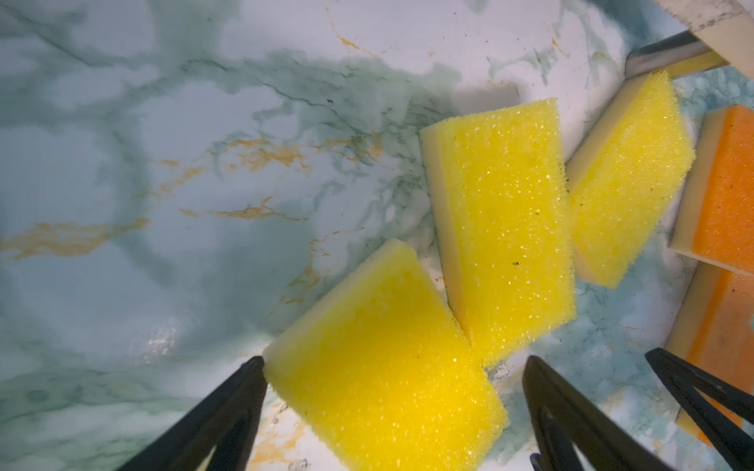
Which half of the photo would you search to find the yellow sponge at x=629, y=164, right or left?
Answer:
right
On a slide of this picture viewed from its printed side, which way from the bright-yellow foam sponge at x=373, y=367 is the yellow sponge at x=629, y=164, left or right?
Answer:
right
